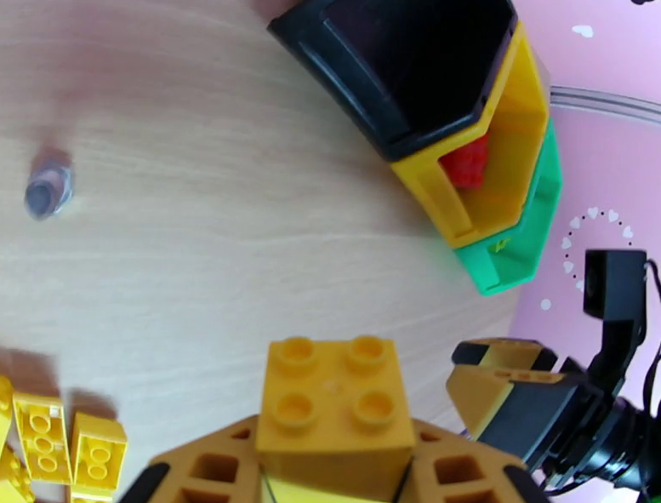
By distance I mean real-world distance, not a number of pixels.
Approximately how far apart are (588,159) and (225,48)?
678 millimetres

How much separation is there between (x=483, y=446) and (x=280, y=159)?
18.4cm

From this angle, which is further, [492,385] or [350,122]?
[350,122]

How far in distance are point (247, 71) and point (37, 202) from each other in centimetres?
13.1

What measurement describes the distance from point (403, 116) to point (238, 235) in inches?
4.77

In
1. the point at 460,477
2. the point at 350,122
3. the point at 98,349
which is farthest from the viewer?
the point at 350,122

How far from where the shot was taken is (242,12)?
16.2 cm

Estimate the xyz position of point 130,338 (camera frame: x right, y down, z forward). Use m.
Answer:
(-0.111, 0.047, 0.170)

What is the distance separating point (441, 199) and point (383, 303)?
105 millimetres

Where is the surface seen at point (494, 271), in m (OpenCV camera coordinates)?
(0.176, 0.020, 0.354)

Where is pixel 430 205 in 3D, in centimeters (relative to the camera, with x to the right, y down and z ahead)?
(7.6, -3.5, 26.2)

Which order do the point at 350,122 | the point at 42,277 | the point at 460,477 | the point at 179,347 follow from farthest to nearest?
the point at 350,122
the point at 179,347
the point at 42,277
the point at 460,477

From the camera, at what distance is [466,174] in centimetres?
25.2

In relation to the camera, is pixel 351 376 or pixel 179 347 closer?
pixel 351 376

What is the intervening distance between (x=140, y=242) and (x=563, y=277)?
2.321 ft

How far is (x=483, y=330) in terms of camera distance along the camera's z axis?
0.500 m

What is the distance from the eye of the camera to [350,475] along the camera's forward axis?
0.060 meters

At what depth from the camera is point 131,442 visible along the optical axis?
0.178 meters

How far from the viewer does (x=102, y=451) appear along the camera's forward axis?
14.8cm

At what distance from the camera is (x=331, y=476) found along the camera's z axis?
0.060 m

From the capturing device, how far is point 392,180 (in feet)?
0.909

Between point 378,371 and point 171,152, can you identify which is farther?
point 171,152

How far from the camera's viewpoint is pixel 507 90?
0.985 ft
